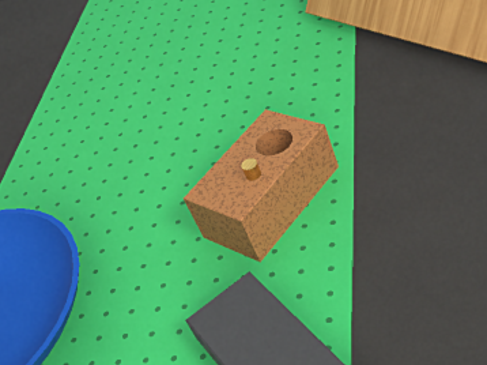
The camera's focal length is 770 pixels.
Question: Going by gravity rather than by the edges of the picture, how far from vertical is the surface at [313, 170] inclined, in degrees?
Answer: 0

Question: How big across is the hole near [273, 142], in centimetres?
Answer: 2

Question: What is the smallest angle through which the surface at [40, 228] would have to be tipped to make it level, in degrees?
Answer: 57

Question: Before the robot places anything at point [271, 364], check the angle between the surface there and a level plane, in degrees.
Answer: 0

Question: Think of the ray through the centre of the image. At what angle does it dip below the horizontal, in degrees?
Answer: 41

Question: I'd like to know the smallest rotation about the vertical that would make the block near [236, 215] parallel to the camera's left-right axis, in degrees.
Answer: 51

